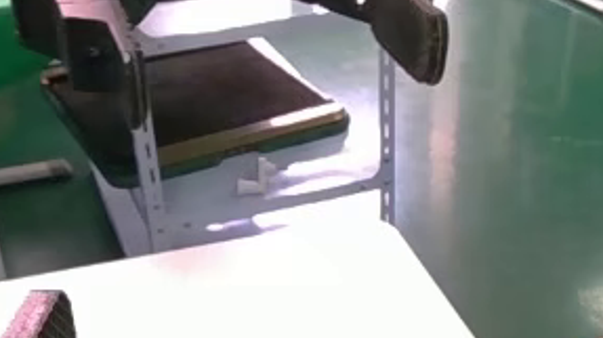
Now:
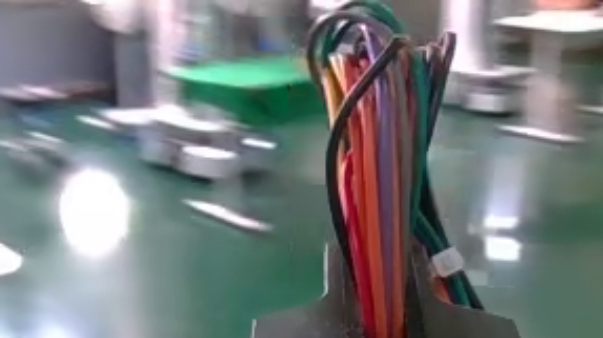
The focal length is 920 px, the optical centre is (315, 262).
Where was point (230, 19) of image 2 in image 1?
out of view
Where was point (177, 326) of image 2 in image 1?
[514, 105]
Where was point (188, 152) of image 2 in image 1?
out of view
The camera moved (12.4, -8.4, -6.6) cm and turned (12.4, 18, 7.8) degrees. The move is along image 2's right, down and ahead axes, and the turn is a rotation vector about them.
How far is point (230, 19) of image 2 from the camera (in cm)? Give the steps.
Match in image 1: out of view, so can't triangulate
Estimated depth ≈ 452.5 cm
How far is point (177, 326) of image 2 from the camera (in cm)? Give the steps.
Match in image 1: (514, 105)
Lens distortion: small
With the camera's turn undone = (514, 105) rotated by (-12.4, -18, -7.8) degrees = (212, 302)
Shift in x = 212 - 177 = 35 px
Pixels from centre = 212 - 315 = -103 px
Depth = (focal length × move right - pixels from centre × move ahead) / shift = (920 × 12.4 - (-103) × (-6.6)) / 35 = (11408 - 679.8) / 35 = 10728.2 / 35 = 306.5 cm
